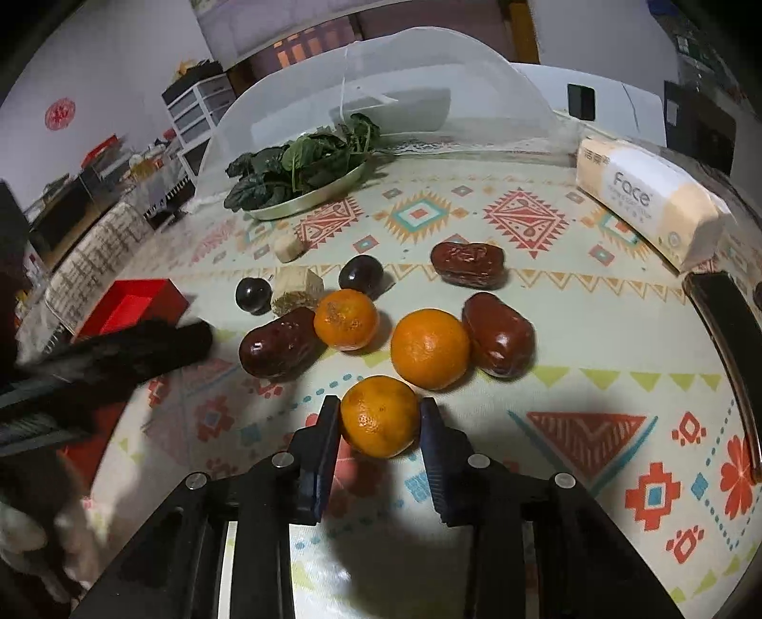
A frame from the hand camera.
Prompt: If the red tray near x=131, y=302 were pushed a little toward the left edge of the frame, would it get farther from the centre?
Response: yes

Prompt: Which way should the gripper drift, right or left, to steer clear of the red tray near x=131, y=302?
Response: right

